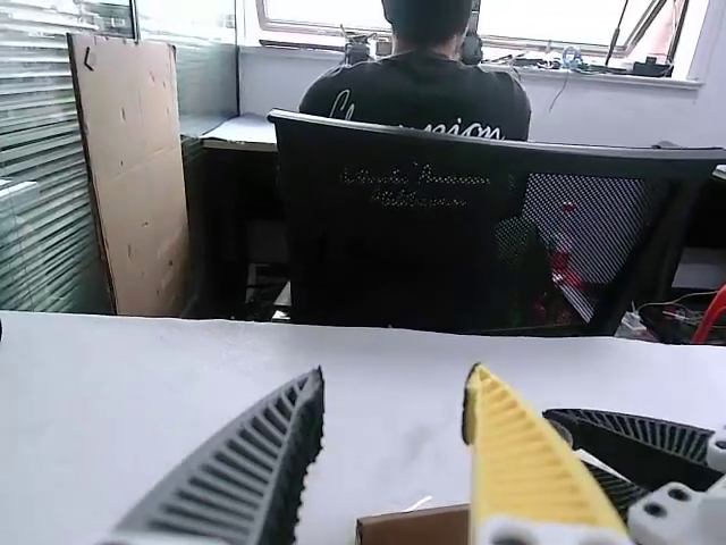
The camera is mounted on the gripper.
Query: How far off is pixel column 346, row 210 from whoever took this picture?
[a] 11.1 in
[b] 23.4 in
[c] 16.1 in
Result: b
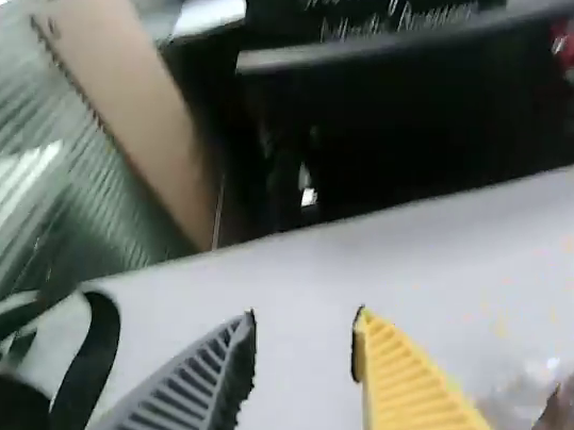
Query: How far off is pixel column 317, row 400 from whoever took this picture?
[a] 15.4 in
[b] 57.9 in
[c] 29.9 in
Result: a
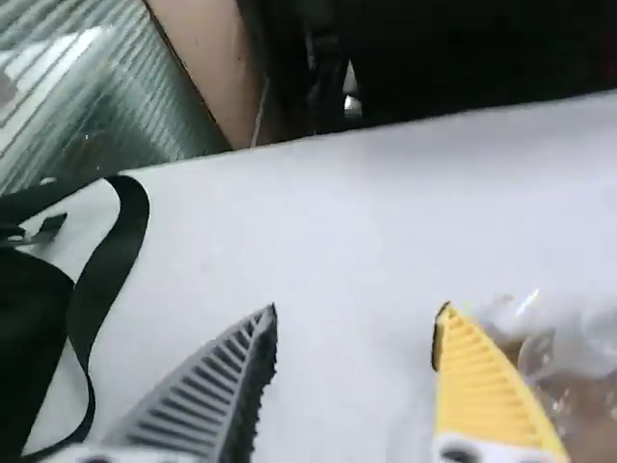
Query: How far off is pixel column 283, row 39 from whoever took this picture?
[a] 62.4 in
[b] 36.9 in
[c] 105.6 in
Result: a
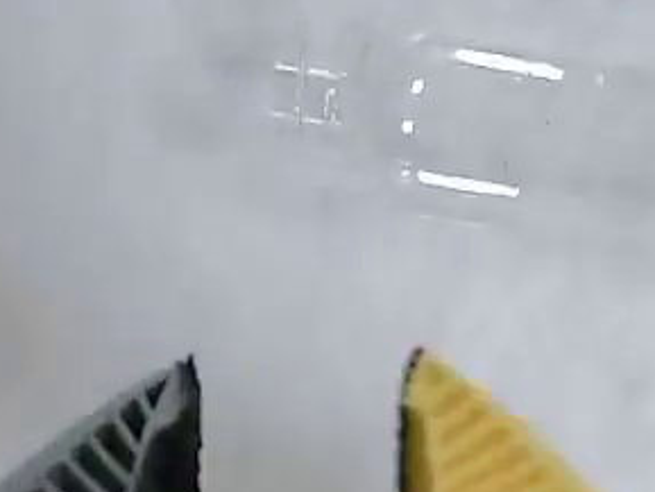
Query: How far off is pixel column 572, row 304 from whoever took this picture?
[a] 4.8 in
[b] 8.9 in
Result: b
